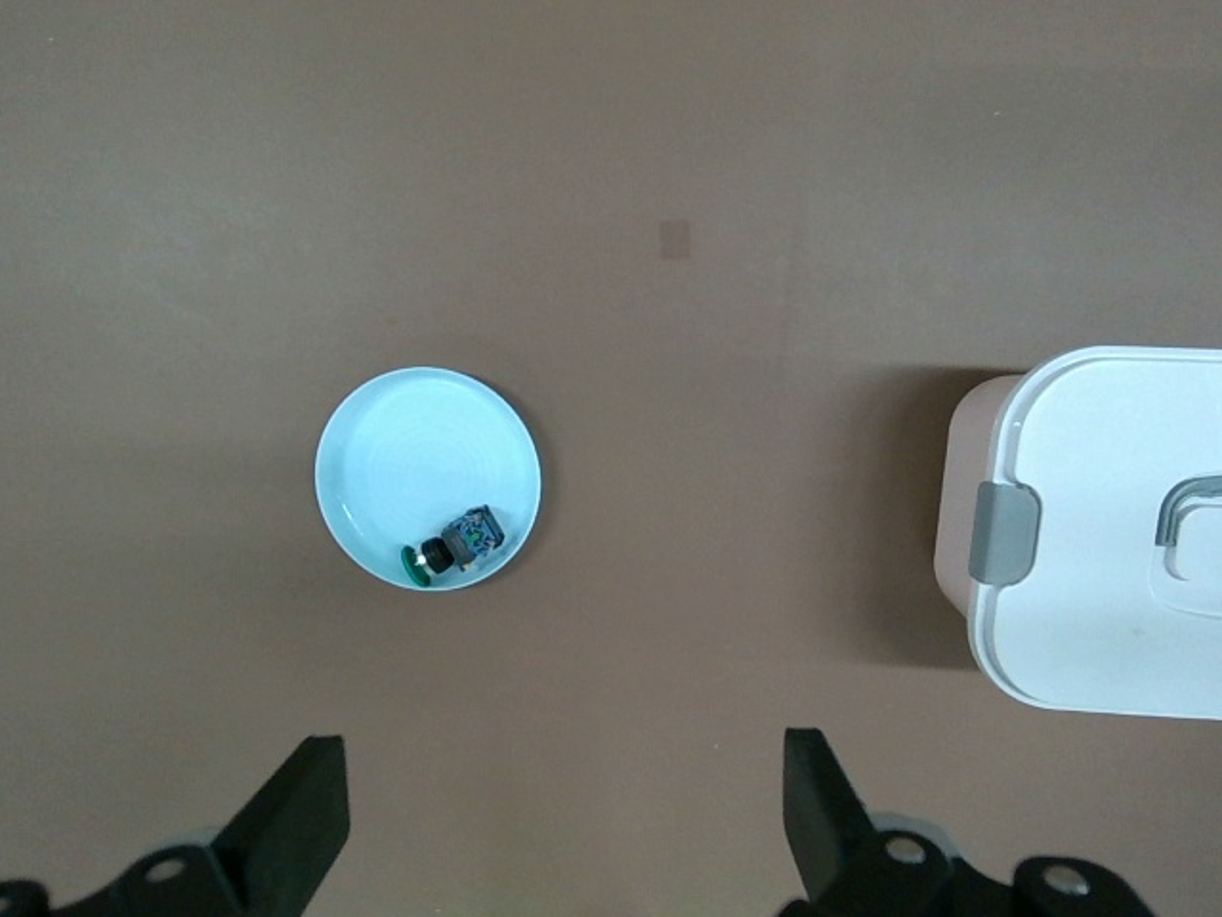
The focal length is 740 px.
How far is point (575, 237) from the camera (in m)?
0.588
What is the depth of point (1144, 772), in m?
0.646
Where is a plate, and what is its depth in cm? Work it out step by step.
Pixel: (422, 447)
Opposite edges: (316, 478), (541, 478)
Apparent size = 541 − 316 = 225 px
Actual size ≈ 18.5 cm
Distance = focal length × actual size ÷ apparent size = 740 × 18.5 ÷ 225 = 60.8 cm
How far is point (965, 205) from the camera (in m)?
0.577
